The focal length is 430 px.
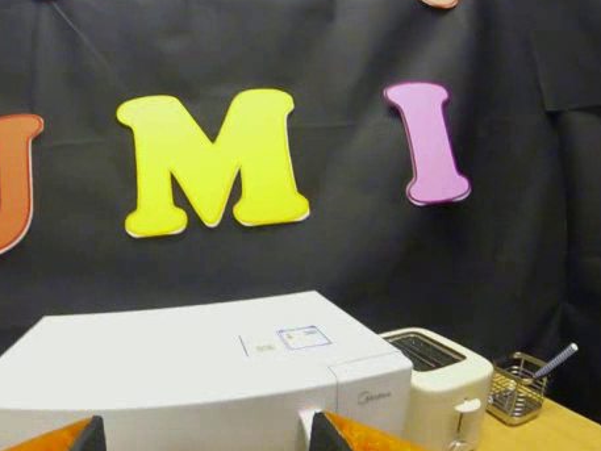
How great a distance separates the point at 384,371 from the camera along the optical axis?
32.0 centimetres

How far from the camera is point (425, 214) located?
84.3 centimetres

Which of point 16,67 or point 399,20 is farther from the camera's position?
point 399,20

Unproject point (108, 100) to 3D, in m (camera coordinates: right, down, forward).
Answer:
(-0.346, -0.269, 0.689)

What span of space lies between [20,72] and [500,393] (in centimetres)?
105.9

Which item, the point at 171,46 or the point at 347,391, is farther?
the point at 171,46

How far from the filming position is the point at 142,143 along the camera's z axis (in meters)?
0.711

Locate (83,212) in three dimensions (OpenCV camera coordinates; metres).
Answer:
(-0.380, -0.029, 0.669)

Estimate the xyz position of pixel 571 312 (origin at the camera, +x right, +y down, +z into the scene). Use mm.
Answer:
(693, 231, 876)

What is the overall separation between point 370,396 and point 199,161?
57.0 cm

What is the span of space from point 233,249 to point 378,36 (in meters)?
0.613

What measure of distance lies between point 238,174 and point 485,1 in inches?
33.82

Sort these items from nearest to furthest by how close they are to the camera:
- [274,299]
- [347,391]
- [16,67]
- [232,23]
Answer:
[347,391]
[274,299]
[16,67]
[232,23]

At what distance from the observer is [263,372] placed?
0.317 metres

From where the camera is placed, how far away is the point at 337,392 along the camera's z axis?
0.311 meters

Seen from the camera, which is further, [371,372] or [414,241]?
[414,241]

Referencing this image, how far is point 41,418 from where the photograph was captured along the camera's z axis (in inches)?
9.49

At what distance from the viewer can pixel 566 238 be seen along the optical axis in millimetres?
911

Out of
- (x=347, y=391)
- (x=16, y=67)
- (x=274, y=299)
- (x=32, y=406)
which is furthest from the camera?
(x=16, y=67)

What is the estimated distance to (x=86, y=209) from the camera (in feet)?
2.203

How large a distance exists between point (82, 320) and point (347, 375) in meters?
0.341

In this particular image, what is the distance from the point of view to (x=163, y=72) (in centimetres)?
72.4

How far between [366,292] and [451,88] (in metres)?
0.534
